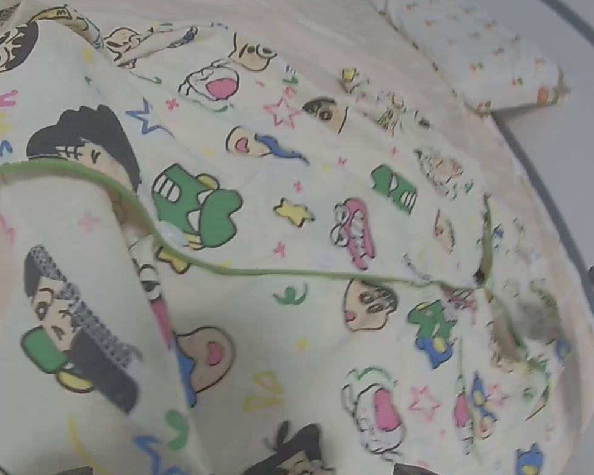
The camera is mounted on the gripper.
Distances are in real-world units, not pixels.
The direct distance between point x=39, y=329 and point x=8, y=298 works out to 2.1 cm.
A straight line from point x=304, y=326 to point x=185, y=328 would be 5.8 cm long.
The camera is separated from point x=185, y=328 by 11.9 cm.
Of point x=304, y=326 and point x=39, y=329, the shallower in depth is point x=39, y=329.
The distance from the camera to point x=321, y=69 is 34.4 cm.
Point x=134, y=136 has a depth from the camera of 15.0 cm.
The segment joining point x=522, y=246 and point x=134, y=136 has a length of 42.3 cm.
